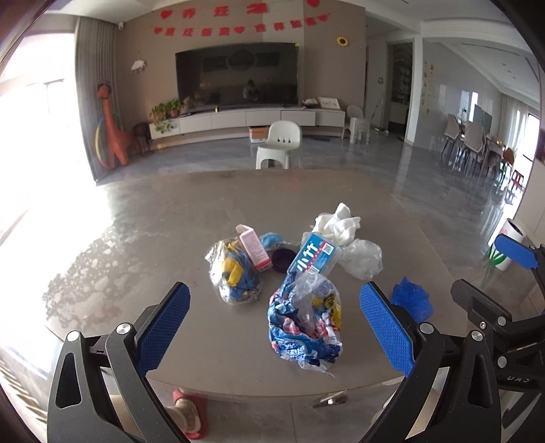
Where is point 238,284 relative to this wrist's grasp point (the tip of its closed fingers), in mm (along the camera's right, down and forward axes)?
(-52, 51, 181)

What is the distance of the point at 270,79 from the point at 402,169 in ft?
6.660

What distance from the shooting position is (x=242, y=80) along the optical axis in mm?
2288

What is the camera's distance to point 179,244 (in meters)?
0.438

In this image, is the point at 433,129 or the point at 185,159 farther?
the point at 433,129

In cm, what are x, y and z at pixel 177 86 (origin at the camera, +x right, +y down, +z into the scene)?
(-133.1, -195.9, 219.7)

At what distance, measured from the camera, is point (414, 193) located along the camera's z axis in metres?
1.551

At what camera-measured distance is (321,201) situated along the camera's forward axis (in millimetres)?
580

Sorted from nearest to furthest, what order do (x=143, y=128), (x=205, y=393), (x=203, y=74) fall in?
(x=205, y=393) → (x=203, y=74) → (x=143, y=128)

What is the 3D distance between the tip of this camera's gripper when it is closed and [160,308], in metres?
0.072

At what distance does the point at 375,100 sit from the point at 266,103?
2878mm

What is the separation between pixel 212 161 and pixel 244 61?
4.997 feet

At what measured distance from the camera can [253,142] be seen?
258.4 centimetres

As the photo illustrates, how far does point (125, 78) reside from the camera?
1923 mm

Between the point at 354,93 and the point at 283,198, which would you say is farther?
the point at 354,93

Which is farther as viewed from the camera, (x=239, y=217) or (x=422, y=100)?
(x=422, y=100)

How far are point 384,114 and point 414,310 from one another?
4.949 metres

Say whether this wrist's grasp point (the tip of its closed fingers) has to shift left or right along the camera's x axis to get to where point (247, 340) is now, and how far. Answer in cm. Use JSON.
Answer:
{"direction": "left", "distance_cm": 3.7}

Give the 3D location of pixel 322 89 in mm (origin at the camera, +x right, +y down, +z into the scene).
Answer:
(703, -2008, 2494)

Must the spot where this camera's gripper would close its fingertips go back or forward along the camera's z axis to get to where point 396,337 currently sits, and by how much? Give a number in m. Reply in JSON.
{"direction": "back", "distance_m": 0.063}

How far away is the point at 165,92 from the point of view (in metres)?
2.221

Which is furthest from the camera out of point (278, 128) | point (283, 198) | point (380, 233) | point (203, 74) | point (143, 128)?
point (143, 128)

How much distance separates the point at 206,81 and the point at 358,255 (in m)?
2.965

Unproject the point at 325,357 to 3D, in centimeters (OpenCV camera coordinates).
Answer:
(6.1, 15.2, 20.8)

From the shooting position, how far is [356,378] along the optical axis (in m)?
0.216

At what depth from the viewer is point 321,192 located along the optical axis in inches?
24.60

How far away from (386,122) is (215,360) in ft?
16.957
